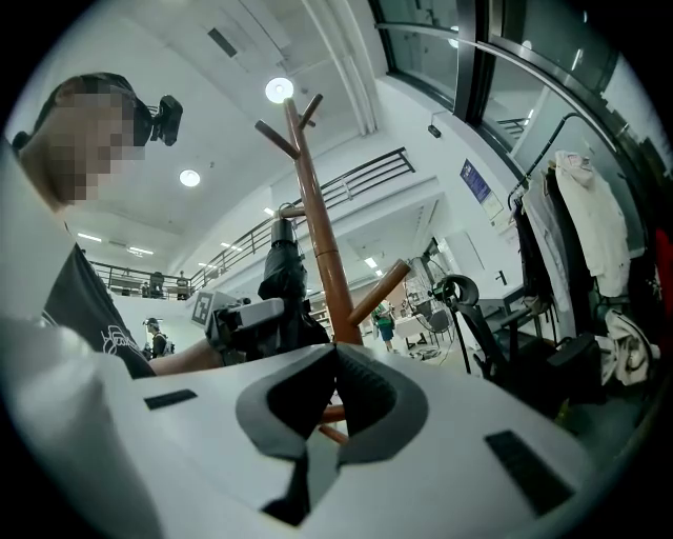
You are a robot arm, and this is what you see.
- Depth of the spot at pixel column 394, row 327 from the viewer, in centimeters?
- 350.9 cm
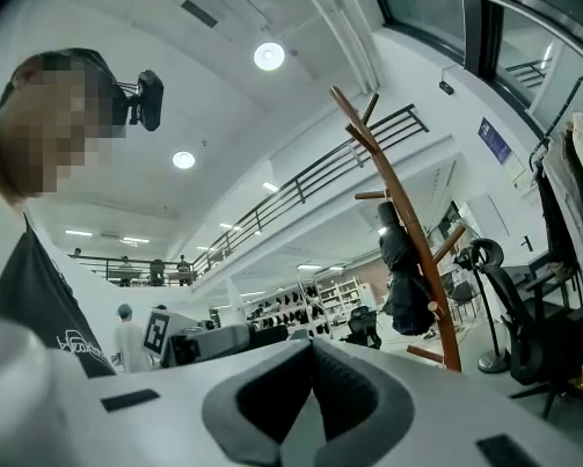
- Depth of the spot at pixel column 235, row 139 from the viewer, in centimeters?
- 447.0 cm
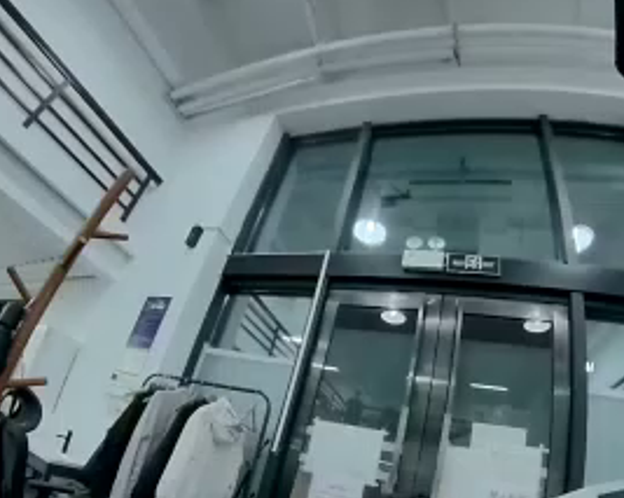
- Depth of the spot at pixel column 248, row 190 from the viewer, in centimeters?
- 329.4 cm
